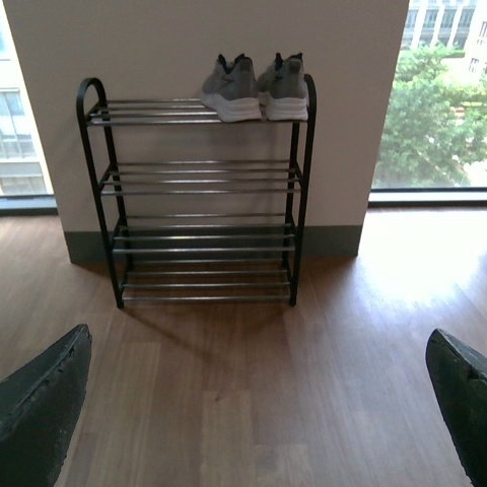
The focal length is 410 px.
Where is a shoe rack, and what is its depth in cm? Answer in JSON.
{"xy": [198, 256], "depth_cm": 121.2}
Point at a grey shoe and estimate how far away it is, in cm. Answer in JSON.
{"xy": [229, 90], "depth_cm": 82.8}
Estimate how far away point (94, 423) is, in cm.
79.7
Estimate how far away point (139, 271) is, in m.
1.188
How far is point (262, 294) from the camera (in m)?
1.119
